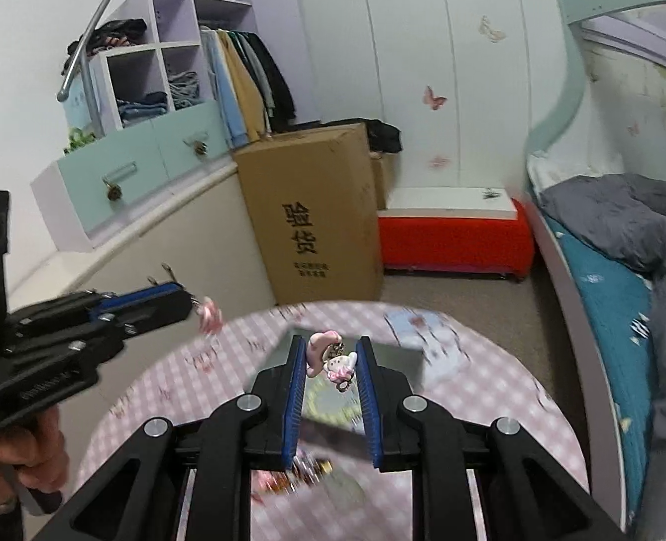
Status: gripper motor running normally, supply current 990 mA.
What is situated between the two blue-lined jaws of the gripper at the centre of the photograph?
A small pink charm-like trinket
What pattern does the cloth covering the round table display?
The cloth displays a pink and white checked pattern.
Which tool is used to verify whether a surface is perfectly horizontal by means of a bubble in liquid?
A spirit level
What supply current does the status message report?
The status message reports a supply current of 990 mA.
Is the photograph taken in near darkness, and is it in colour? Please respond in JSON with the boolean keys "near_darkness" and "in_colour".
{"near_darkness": false, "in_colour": true}
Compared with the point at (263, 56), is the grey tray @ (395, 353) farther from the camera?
no
